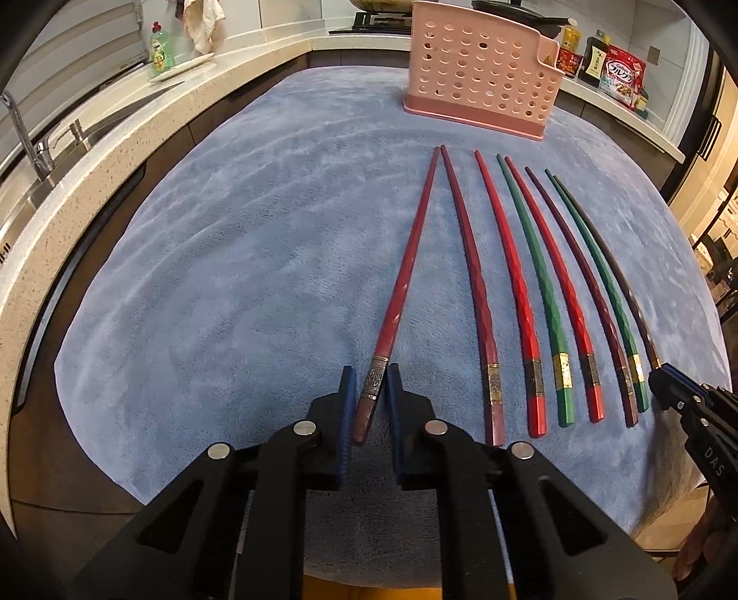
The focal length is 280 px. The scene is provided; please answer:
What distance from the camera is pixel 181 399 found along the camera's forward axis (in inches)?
4.53

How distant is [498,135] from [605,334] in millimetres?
252

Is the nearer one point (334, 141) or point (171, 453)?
point (171, 453)

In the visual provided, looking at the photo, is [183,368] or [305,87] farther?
[305,87]

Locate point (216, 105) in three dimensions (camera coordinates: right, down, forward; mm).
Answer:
(-236, -298, 313)

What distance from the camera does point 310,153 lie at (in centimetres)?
21.9

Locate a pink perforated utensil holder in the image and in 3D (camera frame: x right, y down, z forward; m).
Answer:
(480,78), at (0.121, -0.244, 0.225)

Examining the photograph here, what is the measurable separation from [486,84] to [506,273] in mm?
239

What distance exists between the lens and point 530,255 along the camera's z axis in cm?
16.8

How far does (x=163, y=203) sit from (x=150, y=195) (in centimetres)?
3.7

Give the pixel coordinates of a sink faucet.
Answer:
(27, 135)

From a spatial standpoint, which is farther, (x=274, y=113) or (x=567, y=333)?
(x=274, y=113)

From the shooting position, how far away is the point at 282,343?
0.133 meters

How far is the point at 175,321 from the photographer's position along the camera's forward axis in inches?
5.38

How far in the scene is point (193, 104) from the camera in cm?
25.5

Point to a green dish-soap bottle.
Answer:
(159, 49)

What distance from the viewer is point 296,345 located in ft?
0.435

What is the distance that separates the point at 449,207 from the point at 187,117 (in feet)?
1.142

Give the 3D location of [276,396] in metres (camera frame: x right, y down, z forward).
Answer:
(-0.043, 0.044, 0.120)

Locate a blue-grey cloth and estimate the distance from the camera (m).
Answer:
(231, 276), 0.152 m

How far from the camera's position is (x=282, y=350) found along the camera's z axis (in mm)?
131
